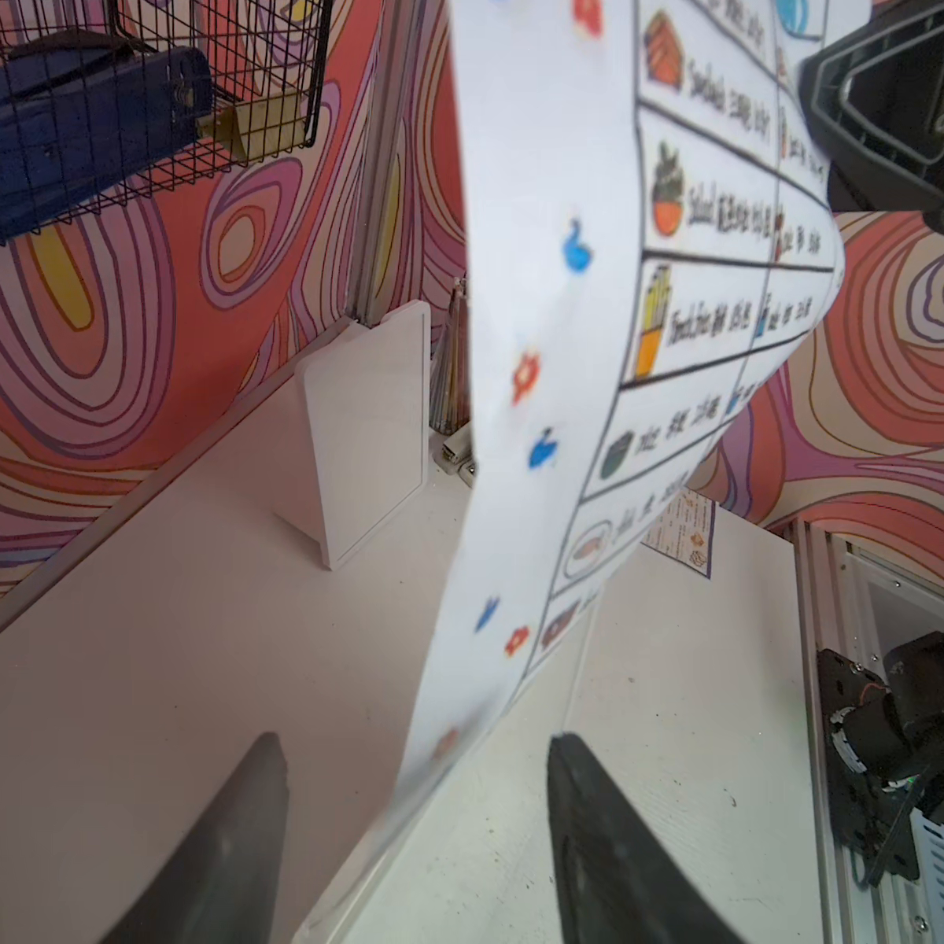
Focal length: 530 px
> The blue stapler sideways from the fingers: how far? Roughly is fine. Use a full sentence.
The TCP must translate sideways to align with the blue stapler, by 13 centimeters left.
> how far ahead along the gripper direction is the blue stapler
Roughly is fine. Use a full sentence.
In the gripper's forward direction, the gap from the tips to the blue stapler measures 15 centimeters.
